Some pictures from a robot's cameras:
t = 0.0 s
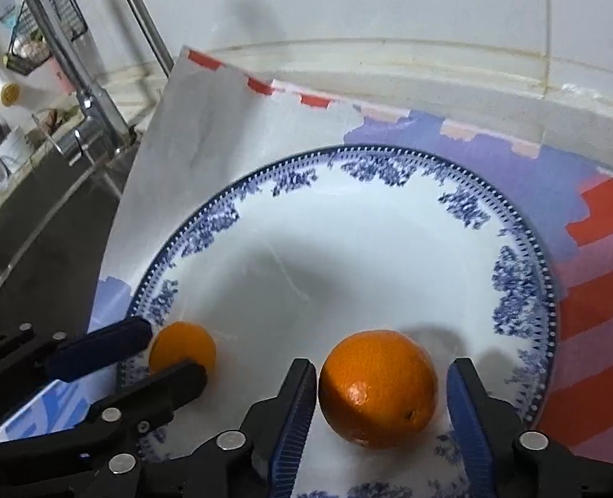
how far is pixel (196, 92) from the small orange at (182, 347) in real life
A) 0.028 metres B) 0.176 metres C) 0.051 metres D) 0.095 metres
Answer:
B)
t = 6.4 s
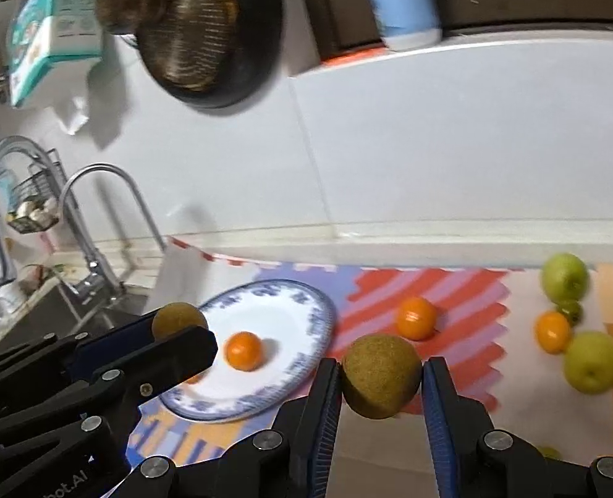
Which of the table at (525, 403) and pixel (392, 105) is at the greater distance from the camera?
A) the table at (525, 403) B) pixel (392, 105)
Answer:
B)
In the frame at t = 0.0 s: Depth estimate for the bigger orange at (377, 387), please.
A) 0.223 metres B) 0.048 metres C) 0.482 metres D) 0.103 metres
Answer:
D)
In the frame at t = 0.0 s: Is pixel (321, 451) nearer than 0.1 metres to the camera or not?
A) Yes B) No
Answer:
B)
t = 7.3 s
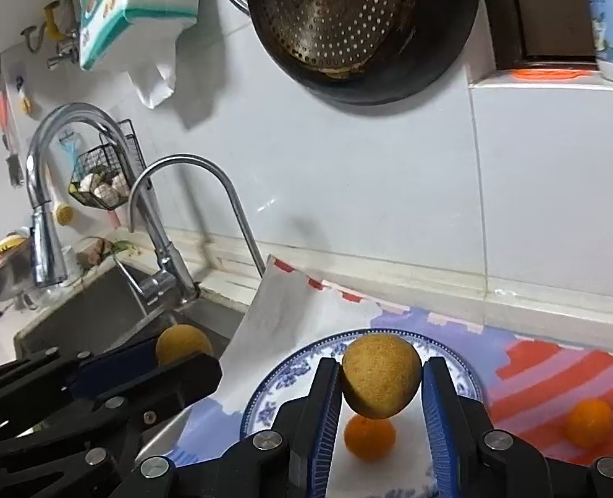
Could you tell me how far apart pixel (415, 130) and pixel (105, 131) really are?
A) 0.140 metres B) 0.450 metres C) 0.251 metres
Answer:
B)
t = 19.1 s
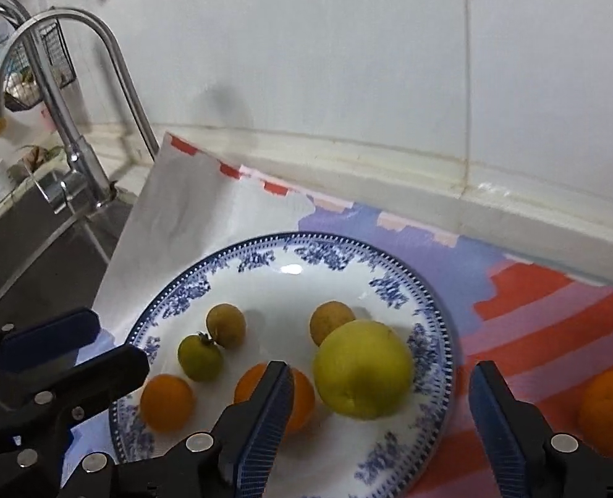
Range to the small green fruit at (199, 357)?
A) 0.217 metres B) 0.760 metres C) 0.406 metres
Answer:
A)
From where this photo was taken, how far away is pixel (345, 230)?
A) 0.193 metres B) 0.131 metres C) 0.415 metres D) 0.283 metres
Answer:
D)
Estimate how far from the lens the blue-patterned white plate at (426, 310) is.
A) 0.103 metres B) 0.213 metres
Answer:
B)
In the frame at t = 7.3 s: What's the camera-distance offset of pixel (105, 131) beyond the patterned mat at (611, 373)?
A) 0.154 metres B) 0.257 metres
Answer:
B)
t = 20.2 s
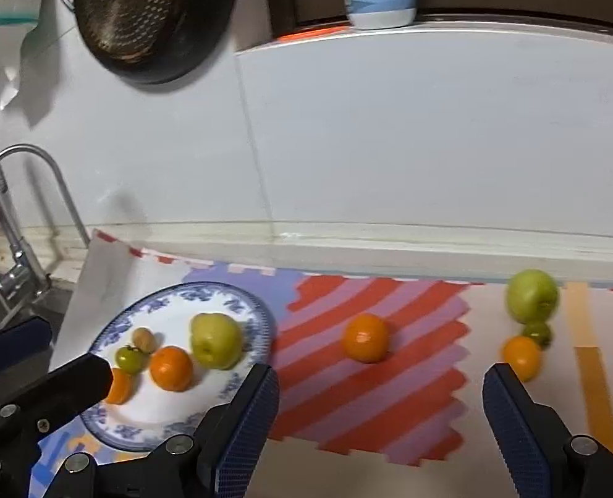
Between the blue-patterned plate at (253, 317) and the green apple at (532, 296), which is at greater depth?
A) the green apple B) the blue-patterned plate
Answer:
B)
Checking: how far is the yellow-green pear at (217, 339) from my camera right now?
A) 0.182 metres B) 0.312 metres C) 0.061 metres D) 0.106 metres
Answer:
B)
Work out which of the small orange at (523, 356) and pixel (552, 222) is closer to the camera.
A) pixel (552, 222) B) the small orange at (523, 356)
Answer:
B)
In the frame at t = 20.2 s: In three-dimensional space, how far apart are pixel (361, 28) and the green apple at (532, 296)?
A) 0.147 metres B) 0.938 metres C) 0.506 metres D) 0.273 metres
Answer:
D)
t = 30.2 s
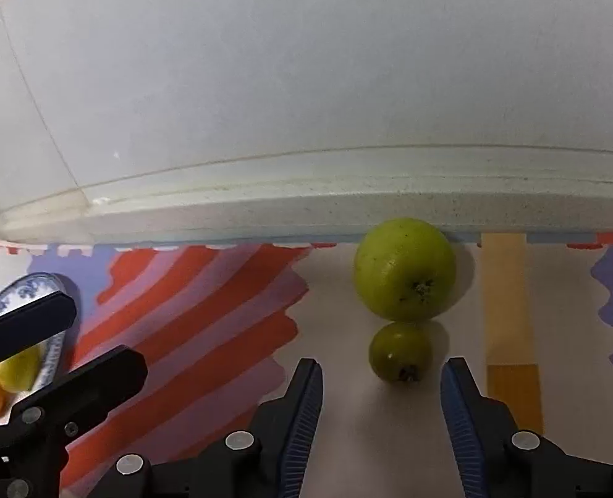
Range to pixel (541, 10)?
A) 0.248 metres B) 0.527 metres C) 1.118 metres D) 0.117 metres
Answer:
D)
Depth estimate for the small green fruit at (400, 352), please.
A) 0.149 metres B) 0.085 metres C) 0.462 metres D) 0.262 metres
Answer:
A)
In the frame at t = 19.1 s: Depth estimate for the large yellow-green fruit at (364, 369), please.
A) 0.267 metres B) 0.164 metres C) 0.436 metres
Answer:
B)
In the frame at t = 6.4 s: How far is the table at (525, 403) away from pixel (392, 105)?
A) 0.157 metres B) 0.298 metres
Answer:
B)
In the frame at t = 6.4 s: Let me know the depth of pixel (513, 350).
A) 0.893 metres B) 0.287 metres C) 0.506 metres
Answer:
B)
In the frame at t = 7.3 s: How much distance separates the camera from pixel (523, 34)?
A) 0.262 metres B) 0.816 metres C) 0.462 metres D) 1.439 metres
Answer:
A)
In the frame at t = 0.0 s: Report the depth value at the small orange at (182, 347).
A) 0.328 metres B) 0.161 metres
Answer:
B)
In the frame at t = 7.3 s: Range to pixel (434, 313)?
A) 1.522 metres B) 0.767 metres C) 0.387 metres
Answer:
C)
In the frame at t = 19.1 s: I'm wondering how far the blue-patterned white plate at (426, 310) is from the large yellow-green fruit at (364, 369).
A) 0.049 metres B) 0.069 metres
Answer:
B)
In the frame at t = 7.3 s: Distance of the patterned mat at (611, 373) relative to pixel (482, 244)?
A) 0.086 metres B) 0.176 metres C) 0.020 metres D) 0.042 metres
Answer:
B)
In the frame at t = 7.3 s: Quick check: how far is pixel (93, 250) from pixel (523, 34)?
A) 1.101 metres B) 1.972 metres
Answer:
A)
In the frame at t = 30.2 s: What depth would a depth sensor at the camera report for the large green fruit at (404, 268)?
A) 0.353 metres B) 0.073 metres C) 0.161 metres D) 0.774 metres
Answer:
C)
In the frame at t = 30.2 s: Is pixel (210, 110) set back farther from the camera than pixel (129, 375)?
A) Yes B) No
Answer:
A)
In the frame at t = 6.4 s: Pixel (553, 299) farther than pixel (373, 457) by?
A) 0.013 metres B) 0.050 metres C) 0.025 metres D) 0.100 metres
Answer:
B)
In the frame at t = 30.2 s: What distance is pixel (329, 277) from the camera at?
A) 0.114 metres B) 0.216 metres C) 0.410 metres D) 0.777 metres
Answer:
B)
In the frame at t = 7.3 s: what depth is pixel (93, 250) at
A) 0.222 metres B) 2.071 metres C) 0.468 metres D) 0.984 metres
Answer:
D)
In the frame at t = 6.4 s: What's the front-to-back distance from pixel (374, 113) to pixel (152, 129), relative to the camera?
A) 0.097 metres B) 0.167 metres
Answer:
B)
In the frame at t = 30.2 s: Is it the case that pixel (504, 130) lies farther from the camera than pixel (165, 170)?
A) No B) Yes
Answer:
A)
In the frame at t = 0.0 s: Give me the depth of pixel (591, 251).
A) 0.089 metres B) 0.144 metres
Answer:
B)
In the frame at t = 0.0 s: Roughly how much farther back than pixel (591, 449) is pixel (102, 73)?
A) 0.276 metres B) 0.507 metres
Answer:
B)
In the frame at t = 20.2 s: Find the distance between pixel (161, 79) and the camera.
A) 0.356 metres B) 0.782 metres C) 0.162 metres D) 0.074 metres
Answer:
A)
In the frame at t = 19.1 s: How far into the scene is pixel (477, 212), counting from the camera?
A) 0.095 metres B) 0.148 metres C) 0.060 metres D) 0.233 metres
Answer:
D)
